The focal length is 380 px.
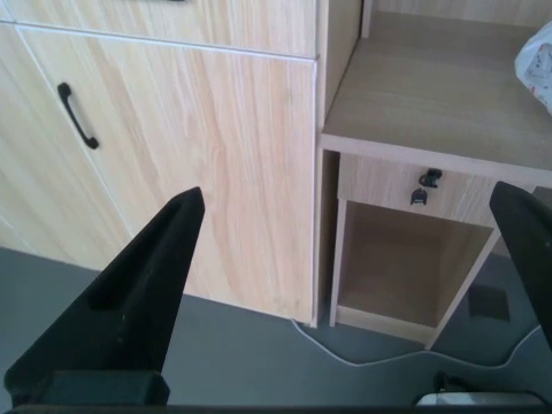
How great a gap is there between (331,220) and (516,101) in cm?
38.1

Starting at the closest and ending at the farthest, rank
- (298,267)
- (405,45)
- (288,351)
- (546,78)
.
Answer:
1. (546,78)
2. (405,45)
3. (298,267)
4. (288,351)

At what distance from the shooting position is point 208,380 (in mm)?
968

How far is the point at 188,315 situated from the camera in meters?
1.084

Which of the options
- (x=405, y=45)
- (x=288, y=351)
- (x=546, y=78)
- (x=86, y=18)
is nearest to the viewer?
(x=86, y=18)

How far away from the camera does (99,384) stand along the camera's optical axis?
6.8cm

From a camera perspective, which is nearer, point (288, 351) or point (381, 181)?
point (381, 181)

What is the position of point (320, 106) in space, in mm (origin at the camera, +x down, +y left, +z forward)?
(-137, -62, 518)

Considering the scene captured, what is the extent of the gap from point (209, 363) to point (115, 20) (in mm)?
814

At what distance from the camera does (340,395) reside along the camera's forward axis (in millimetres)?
921

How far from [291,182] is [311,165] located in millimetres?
54

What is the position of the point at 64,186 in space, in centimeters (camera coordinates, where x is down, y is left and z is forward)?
(-4.1, 43.6, 82.5)

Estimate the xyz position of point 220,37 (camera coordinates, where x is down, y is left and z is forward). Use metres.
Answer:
(-0.209, 0.068, 0.476)

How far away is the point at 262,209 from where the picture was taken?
69.1 centimetres

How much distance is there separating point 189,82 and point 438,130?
36.0 cm

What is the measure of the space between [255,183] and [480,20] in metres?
0.567

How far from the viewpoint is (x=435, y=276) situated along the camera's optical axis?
978mm

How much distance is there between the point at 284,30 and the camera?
44.6cm

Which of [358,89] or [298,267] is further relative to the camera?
[298,267]

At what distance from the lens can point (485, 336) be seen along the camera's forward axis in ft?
3.182

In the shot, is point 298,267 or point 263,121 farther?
point 298,267

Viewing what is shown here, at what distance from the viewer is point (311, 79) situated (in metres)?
0.480

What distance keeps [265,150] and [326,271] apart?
1.264 ft
